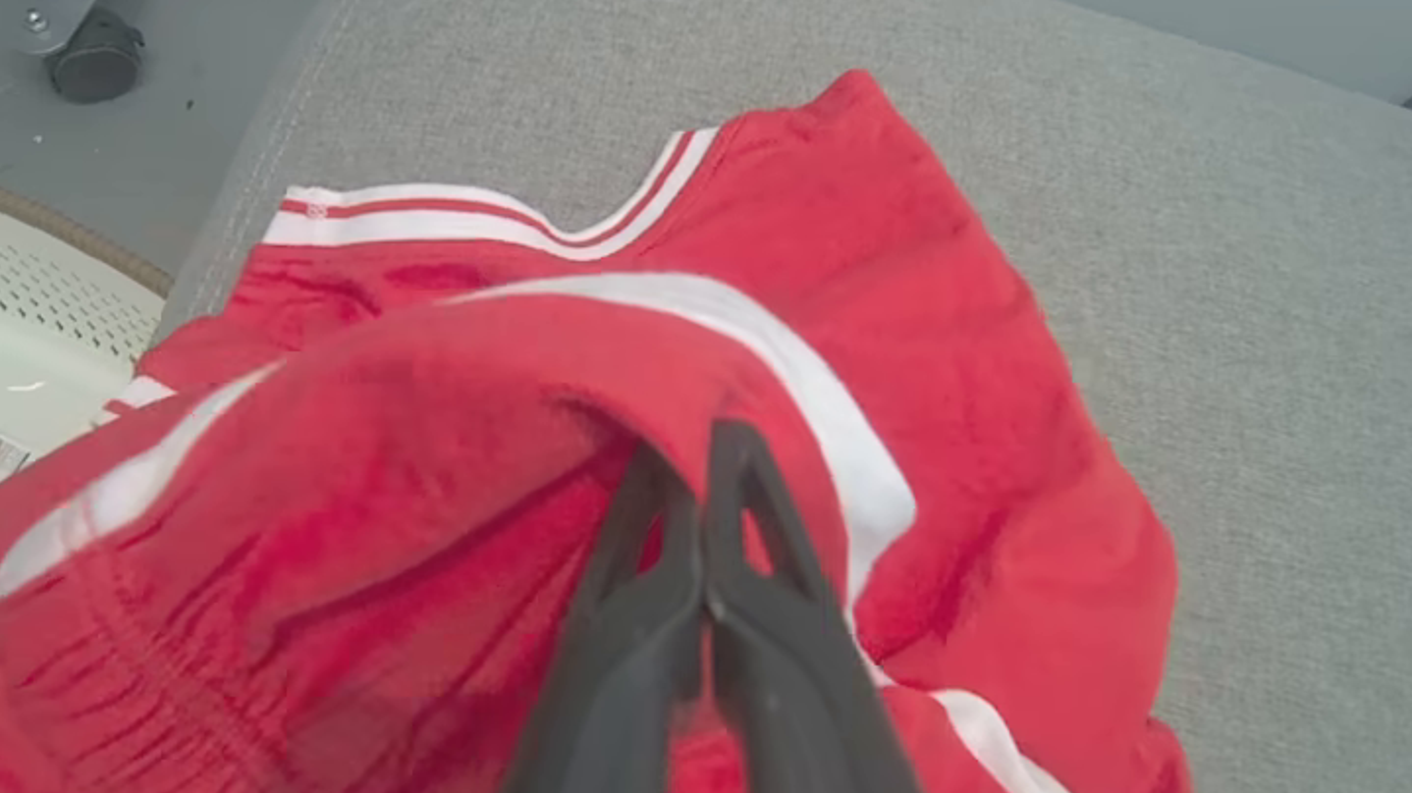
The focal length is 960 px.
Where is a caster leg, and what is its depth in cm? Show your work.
Position in the image: (99, 52)
Edge pixels: (63, 100), (135, 28)
Apparent size = √((135 - 63)² + (100 - 28)²) = 102 px
Actual size ≈ 7.2 cm
Distance = focal length × actual size / apparent size = 960 × 7.2 / 102 = 67.8 cm
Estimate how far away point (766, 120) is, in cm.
28.1
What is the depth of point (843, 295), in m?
0.234
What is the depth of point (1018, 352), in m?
0.226
